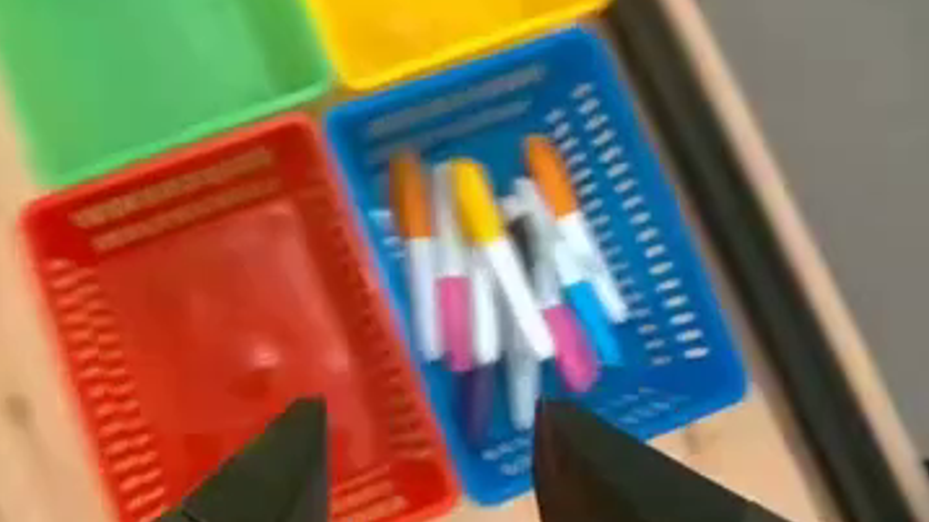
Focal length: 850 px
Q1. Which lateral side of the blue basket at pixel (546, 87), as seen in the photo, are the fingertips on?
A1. Left

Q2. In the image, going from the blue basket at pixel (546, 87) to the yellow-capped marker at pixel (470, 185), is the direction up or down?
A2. Down

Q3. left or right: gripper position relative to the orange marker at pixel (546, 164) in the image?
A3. Left

